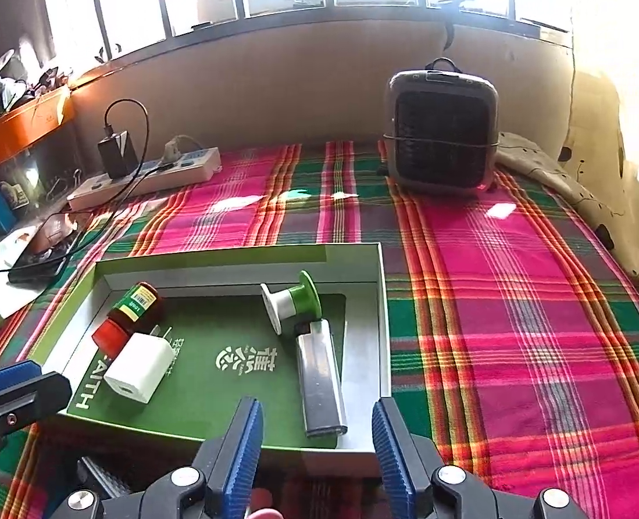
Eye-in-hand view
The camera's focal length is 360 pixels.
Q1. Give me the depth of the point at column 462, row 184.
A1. Estimated at 35.0cm.

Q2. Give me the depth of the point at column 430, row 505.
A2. Estimated at 6.3cm.

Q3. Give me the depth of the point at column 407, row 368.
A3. Estimated at 20.2cm.

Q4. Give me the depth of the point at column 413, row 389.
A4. Estimated at 18.9cm.

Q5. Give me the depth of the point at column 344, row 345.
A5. Estimated at 21.7cm.

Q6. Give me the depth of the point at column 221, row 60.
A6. Estimated at 51.1cm.

